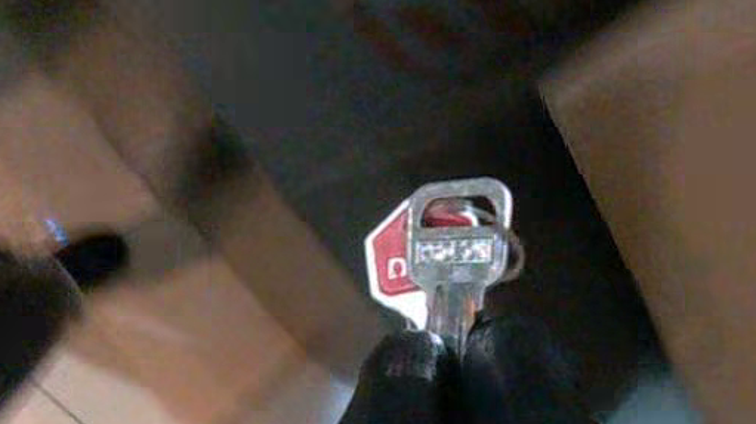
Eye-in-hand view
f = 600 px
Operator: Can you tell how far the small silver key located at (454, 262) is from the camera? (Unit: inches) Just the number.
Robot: 4.2
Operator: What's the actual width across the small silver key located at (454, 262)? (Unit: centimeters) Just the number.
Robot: 1.7
